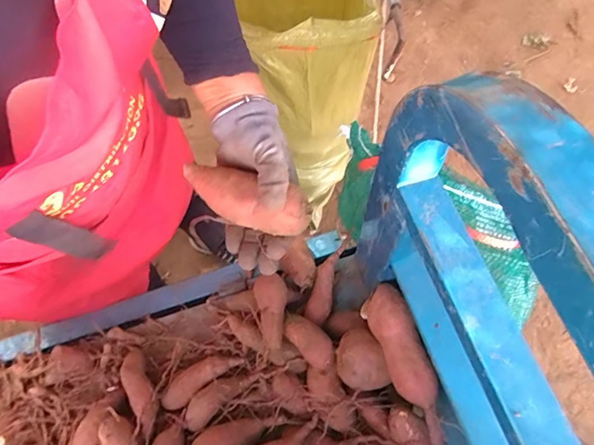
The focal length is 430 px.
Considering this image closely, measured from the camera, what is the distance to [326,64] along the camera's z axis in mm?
848

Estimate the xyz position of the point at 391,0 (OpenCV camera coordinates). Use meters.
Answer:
(0.170, -0.399, 0.769)

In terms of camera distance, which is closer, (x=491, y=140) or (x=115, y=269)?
(x=491, y=140)

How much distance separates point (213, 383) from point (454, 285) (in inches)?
14.33

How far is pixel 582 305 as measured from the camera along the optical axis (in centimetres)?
18.4

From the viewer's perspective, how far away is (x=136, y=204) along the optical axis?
0.622 meters

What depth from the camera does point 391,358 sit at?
498mm

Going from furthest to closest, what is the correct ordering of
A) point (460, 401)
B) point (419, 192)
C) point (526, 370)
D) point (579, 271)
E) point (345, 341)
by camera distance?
point (345, 341)
point (460, 401)
point (419, 192)
point (526, 370)
point (579, 271)

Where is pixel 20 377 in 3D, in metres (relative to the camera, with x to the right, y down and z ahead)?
(-0.394, 0.221, 0.608)

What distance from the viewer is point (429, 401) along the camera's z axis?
0.483 meters

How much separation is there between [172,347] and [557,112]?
0.569m

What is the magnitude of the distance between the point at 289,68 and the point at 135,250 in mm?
454

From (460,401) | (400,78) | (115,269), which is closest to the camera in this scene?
(460,401)

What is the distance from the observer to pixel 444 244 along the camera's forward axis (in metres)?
0.342

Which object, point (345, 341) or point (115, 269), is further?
point (115, 269)

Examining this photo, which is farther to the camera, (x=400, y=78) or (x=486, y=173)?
(x=400, y=78)

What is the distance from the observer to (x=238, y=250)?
0.449 m

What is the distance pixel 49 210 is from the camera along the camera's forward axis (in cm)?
34.8

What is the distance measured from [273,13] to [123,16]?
893 mm

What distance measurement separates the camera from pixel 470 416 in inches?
15.98

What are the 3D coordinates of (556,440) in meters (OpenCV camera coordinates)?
(0.174, 0.147, 0.288)

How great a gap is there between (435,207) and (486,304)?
85mm

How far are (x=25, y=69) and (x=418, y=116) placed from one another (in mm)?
234
